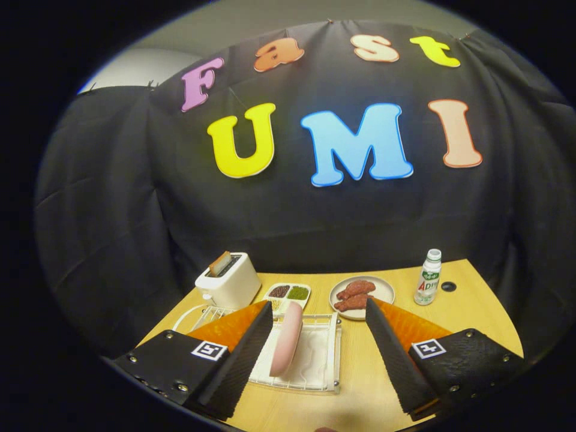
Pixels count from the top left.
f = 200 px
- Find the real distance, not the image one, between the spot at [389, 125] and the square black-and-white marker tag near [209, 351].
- 71cm
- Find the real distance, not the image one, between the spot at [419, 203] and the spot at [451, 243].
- 24cm
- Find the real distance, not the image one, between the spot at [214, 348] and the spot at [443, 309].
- 59cm
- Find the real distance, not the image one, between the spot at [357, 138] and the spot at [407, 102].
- 25cm
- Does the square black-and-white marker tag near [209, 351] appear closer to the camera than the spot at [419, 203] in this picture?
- Yes
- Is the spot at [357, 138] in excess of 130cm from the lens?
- No
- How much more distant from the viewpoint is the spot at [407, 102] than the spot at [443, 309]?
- 11cm
